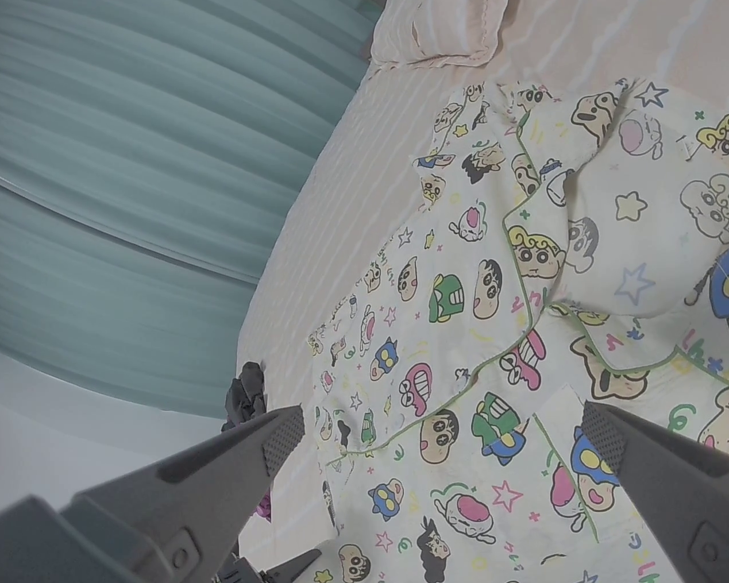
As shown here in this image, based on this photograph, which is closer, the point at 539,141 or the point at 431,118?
the point at 539,141

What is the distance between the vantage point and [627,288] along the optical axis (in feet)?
0.444

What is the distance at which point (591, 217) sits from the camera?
15.9cm

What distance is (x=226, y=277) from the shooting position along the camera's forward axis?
1.799m

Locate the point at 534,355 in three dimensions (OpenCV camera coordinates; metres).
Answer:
(0.114, 0.046, 0.179)

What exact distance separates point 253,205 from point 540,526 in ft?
5.641

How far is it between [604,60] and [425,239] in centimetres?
27.3

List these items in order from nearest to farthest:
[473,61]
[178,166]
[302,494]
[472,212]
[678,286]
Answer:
[678,286] < [472,212] < [473,61] < [302,494] < [178,166]

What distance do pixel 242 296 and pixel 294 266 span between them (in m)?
1.143

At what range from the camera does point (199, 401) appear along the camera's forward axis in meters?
2.435

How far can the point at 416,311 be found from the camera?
0.321 metres

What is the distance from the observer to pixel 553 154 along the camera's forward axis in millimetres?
187

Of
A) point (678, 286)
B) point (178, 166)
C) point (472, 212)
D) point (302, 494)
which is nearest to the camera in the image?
point (678, 286)

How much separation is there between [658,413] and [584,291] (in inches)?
3.59

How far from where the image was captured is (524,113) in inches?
8.53

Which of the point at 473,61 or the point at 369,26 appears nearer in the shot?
the point at 473,61

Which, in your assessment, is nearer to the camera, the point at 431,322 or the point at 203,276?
the point at 431,322

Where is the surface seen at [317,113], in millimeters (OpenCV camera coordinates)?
(-266, -874, 1353)

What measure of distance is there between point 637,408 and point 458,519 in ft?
0.550

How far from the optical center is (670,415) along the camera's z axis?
0.094 metres

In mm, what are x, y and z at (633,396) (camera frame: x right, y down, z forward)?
(139, 61, 113)

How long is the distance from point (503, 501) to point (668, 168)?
260mm

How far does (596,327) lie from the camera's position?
5.46 inches
